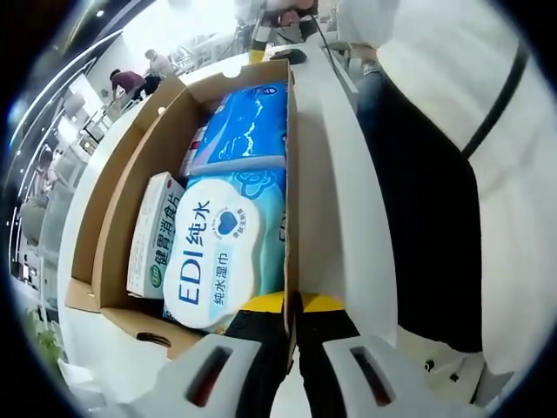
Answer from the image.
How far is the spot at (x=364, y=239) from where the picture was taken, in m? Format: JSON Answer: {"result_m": 0.163}
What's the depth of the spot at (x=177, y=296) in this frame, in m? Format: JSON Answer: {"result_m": 0.102}
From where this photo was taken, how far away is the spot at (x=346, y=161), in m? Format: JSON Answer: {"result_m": 0.202}
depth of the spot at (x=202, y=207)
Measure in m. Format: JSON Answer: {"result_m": 0.127}
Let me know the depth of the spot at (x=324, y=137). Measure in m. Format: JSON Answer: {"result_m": 0.223}
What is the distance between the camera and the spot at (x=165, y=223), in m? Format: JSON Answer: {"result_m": 0.142}
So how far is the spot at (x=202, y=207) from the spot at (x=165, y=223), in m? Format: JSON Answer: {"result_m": 0.053}
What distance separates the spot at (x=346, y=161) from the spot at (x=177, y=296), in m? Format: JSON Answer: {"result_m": 0.213}
